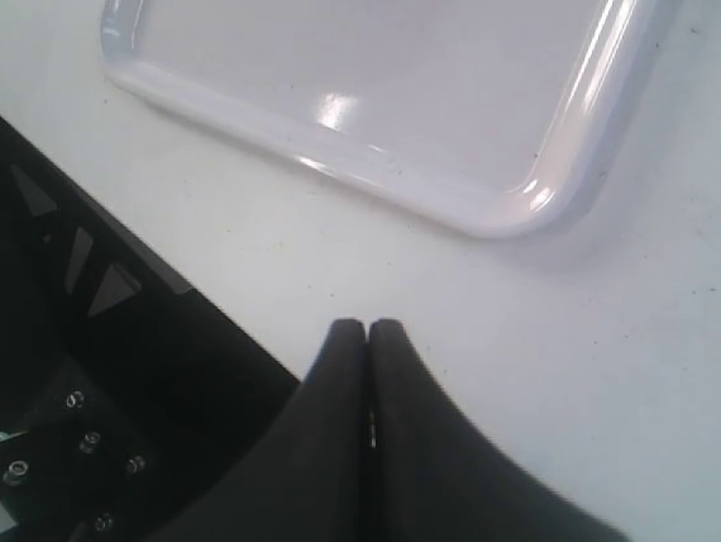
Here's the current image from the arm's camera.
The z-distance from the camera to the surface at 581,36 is 246 mm.
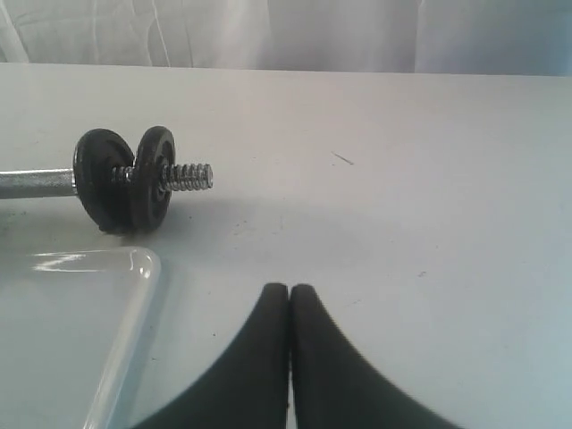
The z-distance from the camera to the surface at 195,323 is 315 mm.
